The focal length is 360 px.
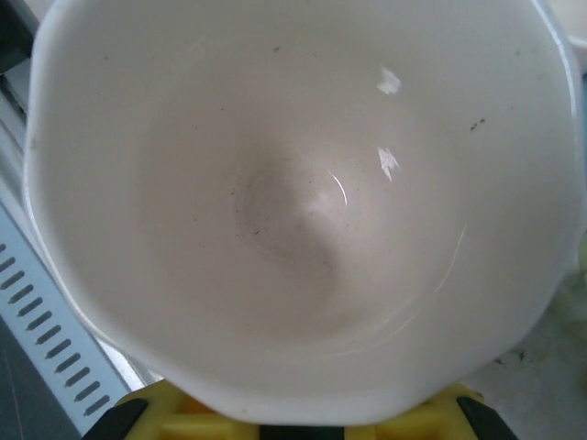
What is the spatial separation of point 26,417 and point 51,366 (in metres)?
0.035

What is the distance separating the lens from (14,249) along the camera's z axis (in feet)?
0.778

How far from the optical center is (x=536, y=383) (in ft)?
0.776

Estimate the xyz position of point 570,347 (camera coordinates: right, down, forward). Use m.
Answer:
(0.186, 0.083, 0.239)

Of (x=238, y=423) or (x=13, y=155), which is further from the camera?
(x=13, y=155)

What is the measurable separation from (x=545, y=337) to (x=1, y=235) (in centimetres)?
37.0

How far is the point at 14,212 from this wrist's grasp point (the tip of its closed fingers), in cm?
24.2

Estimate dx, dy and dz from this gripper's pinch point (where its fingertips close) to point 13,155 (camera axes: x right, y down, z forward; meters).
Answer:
(-0.191, -0.082, 0.149)

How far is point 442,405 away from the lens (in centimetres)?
6.1

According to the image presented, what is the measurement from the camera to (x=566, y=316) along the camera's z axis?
241mm

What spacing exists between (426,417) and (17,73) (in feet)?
1.039

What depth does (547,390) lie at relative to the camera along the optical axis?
236 millimetres

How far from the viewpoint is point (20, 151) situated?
24.2 centimetres

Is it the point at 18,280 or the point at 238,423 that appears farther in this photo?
the point at 18,280

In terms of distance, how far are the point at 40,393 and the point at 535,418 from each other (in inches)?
12.71

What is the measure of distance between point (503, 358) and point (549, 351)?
0.104ft

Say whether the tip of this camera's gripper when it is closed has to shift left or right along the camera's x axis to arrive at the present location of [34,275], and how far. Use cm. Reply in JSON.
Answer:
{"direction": "left", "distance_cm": 17.2}

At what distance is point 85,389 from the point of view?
0.230 metres

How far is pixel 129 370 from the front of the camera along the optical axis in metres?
0.232

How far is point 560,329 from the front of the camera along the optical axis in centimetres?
24.0

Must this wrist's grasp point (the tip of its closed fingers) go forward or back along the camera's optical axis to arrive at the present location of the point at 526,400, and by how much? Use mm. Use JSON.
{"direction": "forward", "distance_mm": 142}

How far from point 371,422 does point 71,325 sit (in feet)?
0.785

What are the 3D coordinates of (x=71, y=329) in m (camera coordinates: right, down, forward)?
(-0.145, 0.069, 0.233)

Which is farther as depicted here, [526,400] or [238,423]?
[526,400]

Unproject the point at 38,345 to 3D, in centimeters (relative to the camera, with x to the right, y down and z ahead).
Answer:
(-16.6, 7.9, 23.3)
